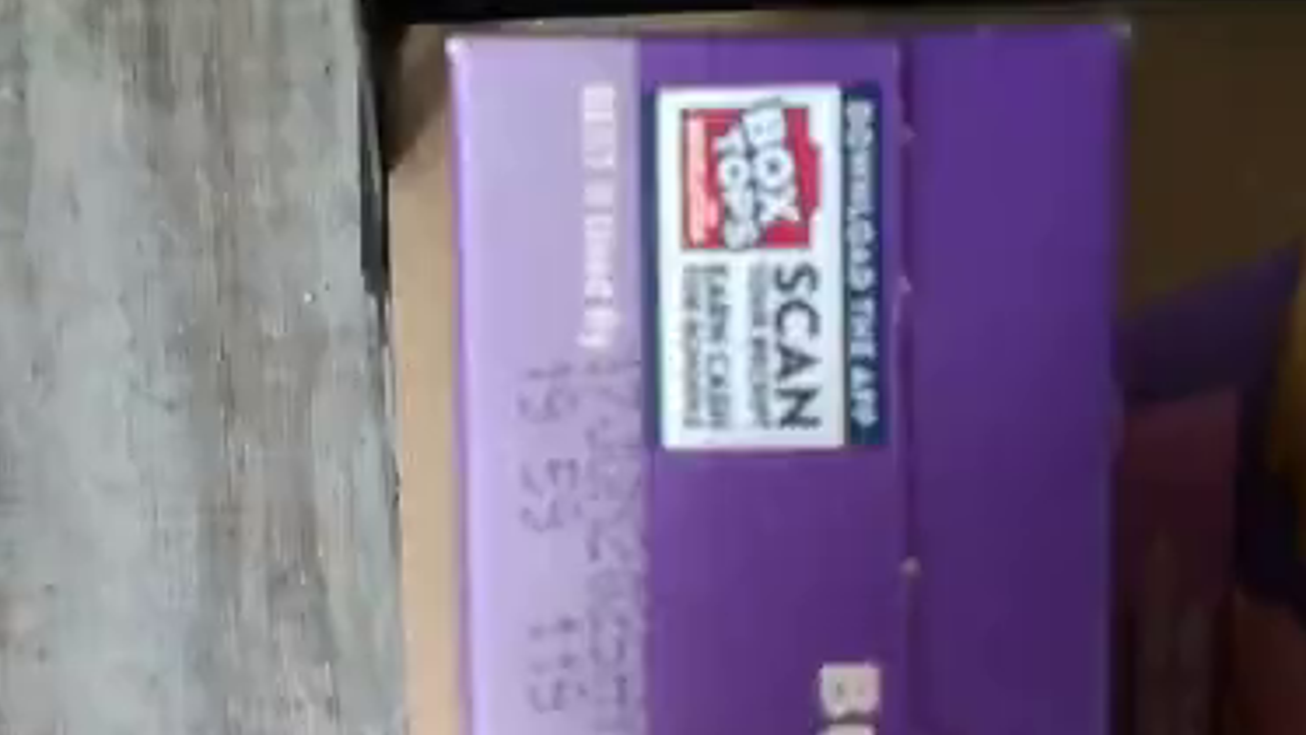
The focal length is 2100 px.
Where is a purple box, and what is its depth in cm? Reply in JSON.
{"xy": [789, 418], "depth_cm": 14.5}
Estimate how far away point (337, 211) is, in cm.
42.0
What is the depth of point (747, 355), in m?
0.145
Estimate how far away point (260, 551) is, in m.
0.418
